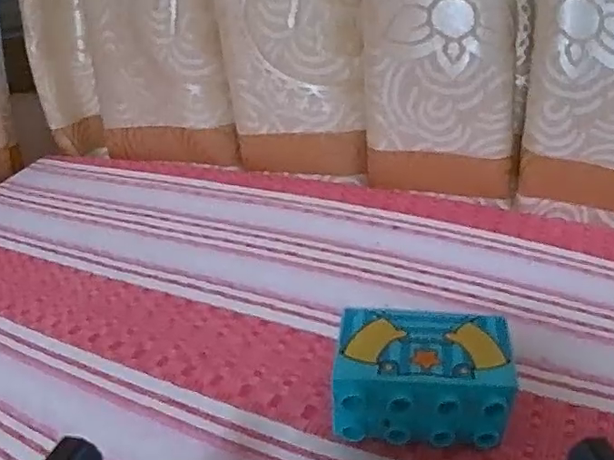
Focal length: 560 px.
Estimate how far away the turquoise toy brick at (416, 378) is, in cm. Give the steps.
Actual size ≈ 6.2 cm
Endpoints: (332, 374), (515, 384)
Apparent size = √((515 − 332)² + (384 − 374)²) = 183 px
Depth = focal length × actual size ÷ apparent size = 560 × 6.2 ÷ 183 = 19.0 cm
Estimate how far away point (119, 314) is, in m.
0.260
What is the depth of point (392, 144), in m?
0.344
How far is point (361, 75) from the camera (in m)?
0.330
